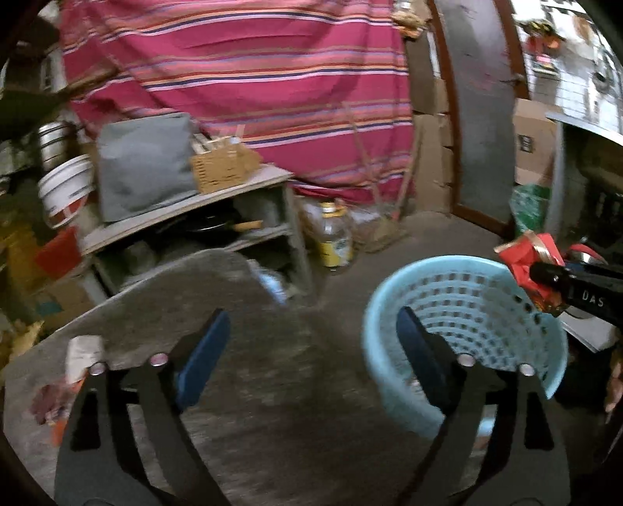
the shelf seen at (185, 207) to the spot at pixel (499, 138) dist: 1.567m
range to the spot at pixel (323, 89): 1.029m
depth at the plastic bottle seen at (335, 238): 1.105m
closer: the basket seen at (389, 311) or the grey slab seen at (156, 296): the basket
